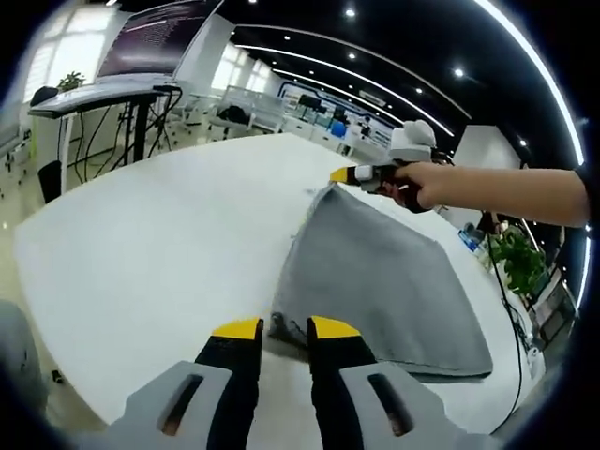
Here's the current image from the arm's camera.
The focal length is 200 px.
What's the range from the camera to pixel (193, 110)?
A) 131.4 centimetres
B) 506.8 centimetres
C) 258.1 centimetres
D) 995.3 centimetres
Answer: C
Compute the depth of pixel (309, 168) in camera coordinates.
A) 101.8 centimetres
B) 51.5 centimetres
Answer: B
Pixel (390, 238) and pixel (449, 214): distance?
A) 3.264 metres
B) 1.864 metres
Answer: A
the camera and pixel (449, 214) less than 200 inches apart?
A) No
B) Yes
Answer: B
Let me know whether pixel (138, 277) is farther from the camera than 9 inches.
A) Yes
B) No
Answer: B
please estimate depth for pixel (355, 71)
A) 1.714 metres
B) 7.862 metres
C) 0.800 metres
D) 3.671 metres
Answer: D
